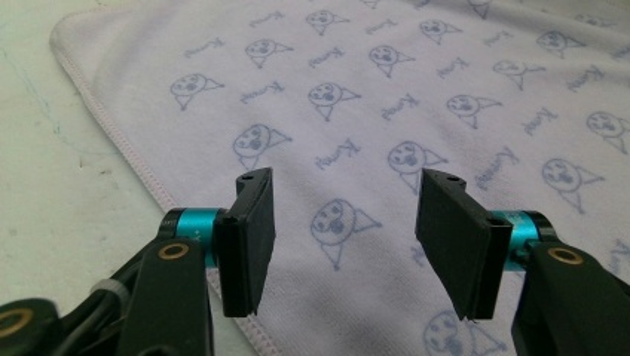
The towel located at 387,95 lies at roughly 19 centimeters from the camera.
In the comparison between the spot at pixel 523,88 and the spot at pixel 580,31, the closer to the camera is the spot at pixel 523,88.
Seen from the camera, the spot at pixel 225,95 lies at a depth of 19 centimeters.
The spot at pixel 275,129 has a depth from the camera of 17 centimeters.
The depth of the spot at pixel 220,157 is 16 centimeters.
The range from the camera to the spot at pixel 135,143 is 16 centimeters.
